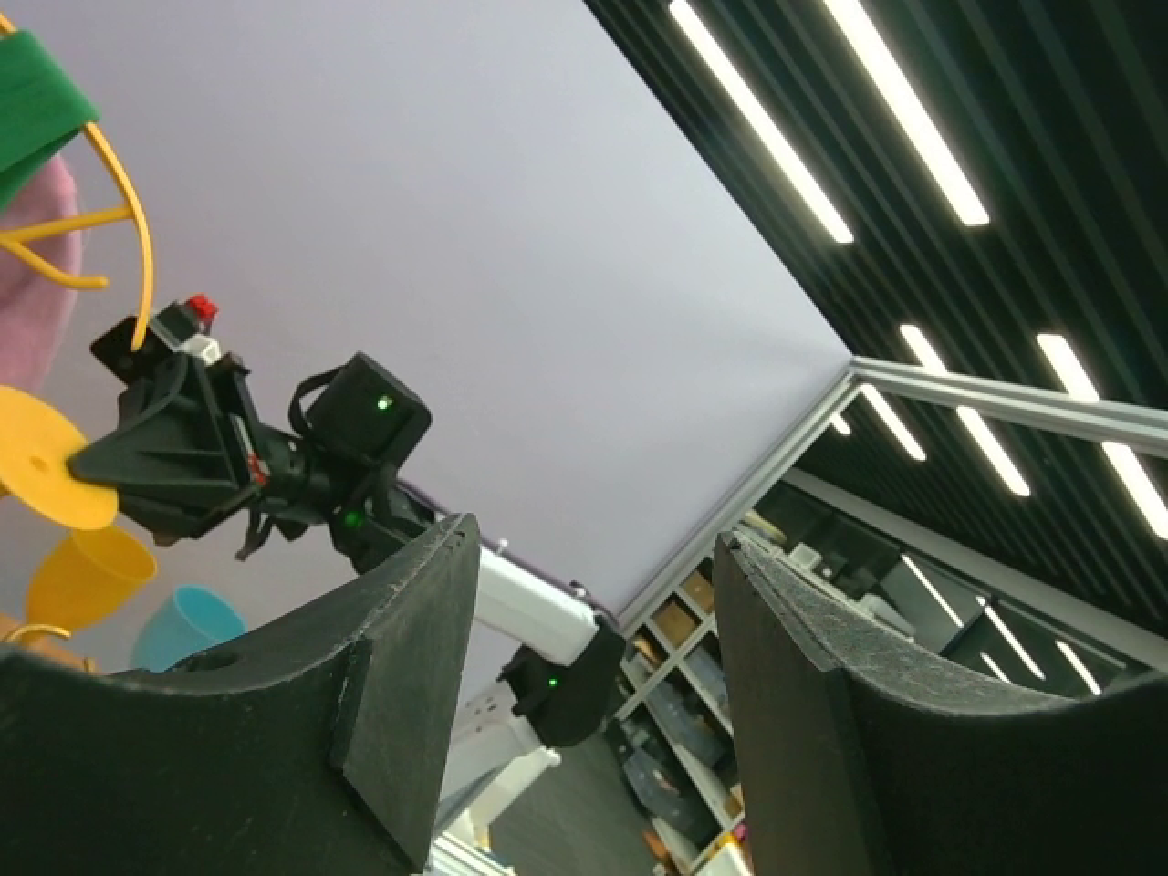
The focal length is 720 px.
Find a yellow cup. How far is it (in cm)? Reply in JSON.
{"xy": [99, 566], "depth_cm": 65.5}
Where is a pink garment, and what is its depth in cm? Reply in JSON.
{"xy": [33, 305], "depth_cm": 37.3}
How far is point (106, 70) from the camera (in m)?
0.704
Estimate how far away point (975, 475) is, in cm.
403.4
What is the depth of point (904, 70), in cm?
208.6
